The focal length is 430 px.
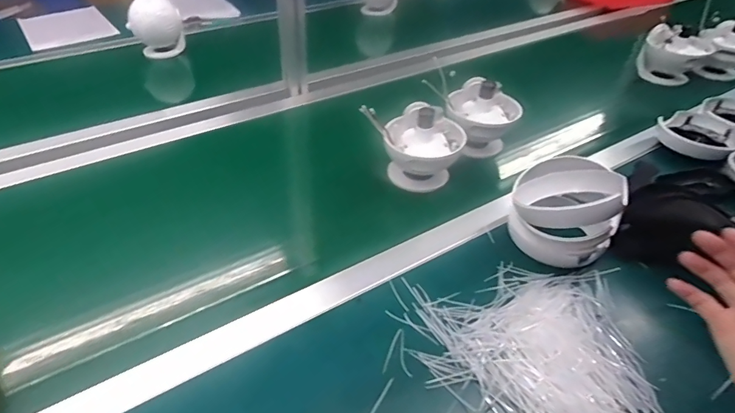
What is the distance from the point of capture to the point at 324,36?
1.356 metres

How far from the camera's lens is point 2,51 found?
3.145 feet

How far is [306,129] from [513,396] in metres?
0.707

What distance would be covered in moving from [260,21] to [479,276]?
3.066 ft

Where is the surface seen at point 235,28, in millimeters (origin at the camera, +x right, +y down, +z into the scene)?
(-368, -494, 1143)

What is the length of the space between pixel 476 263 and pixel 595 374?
16.6cm

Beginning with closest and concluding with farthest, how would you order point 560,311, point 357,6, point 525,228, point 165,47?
point 560,311 < point 525,228 < point 165,47 < point 357,6

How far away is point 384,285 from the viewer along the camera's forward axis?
51.3 centimetres

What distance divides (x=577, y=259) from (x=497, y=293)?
10.9 centimetres

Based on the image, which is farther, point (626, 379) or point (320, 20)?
point (320, 20)

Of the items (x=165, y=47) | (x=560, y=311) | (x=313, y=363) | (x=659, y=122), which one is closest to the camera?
(x=313, y=363)

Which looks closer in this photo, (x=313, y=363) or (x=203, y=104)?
(x=313, y=363)

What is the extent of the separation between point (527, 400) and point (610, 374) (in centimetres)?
9.5

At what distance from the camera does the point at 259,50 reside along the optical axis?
3.889ft

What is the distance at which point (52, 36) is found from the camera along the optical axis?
1043mm

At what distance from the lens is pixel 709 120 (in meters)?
0.764

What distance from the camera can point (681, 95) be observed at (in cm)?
100.5

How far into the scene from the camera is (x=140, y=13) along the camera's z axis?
0.893 m

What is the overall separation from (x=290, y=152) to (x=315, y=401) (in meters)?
0.714

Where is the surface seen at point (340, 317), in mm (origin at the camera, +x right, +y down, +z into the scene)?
(-32, 123, 476)

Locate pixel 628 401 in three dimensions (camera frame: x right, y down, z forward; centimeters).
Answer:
(24.2, 18.2, 43.1)

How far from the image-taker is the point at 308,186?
3.489 feet

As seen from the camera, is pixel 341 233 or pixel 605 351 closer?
pixel 605 351
